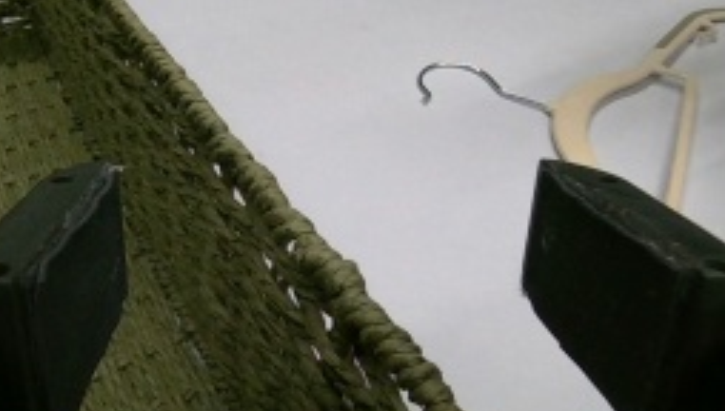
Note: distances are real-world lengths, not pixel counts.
est. distance pixel column 712, row 321 to pixel column 532, row 181 - 0.265m
farther from camera (pixel column 195, row 275 vs pixel column 712, row 321) - pixel column 195, row 275
nearer item, pixel column 560, row 363 vs pixel column 181, row 21 - pixel column 560, row 363
range pixel column 195, row 275 to pixel column 7, row 355 - 0.134m
straight-line distance pixel column 560, row 363 to pixel column 181, row 21 - 0.313m
